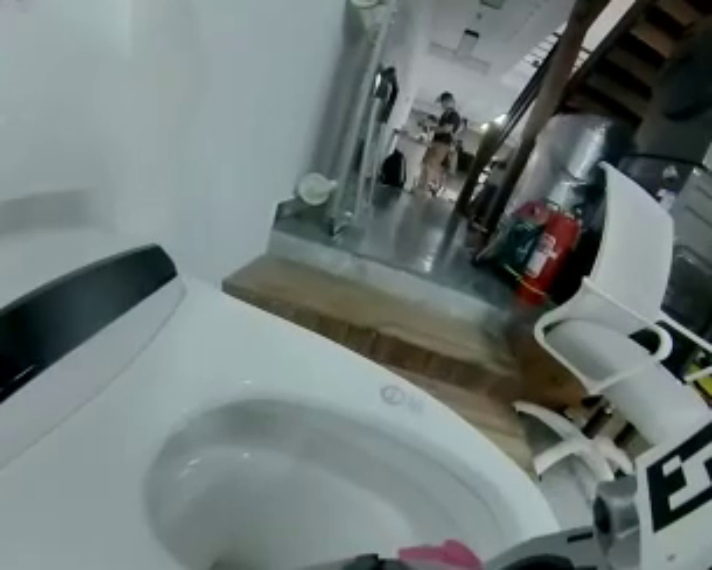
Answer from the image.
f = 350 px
[request] Okay, the point at (451, 325) versus the point at (461, 258): which one's closer to the camera?
[reply] the point at (451, 325)
[request] What distance separates the point at (218, 494) from the camera? Round it. Spell it out.
[reply] thirty-eight centimetres
[request] I'm checking: the point at (356, 78) further than 420 centimetres from the camera?
[reply] no
[request] Now determine: the point at (239, 106) or the point at (554, 561), which is farther from the camera?
[reply] the point at (239, 106)
[request] Looking at this photo, what's the depth of the point at (577, 174)? Round it. Spell it out.
[reply] one hundred ninety-three centimetres
